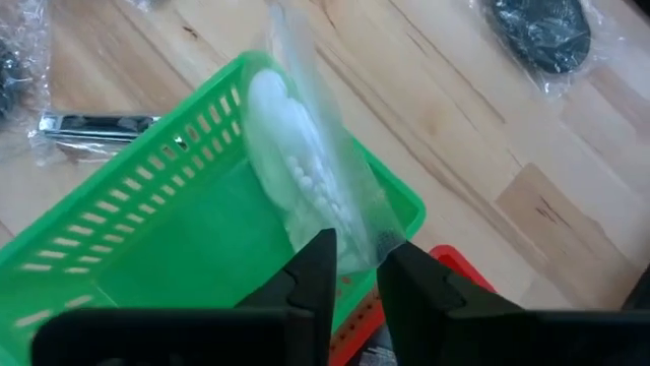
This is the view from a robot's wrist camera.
Prompt: For the gripper to distance itself from the plastic-wrapped black disc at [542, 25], does it need to move left or right?
Response: Left

Prompt: So if the green tray at [164, 237] were to go to where the plastic-wrapped black disc at [542, 25] is, what's that move in the camera's left/right, up/down and forward/back?
Response: 25.5 centimeters right, 15.0 centimeters up and 6.8 centimeters forward

